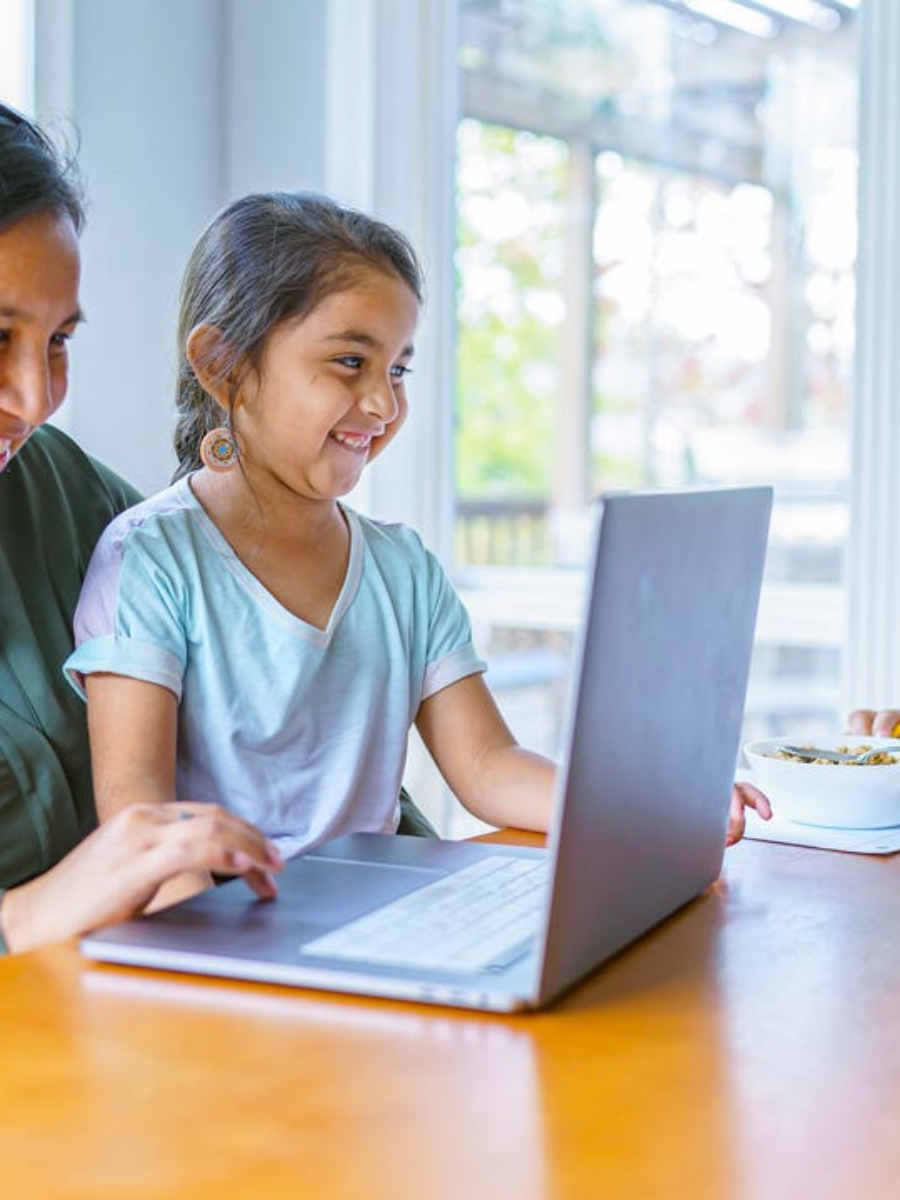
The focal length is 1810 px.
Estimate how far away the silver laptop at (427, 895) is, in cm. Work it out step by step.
Opposite edges: (192, 974), (767, 486)
Actual size ≈ 41.9 cm
Apparent size = sqrt((767 - 192)^2 + (974 - 486)^2) = 754 px
Depth = focal length * actual size / apparent size = 1810 * 41.9 / 754 = 100.6 cm
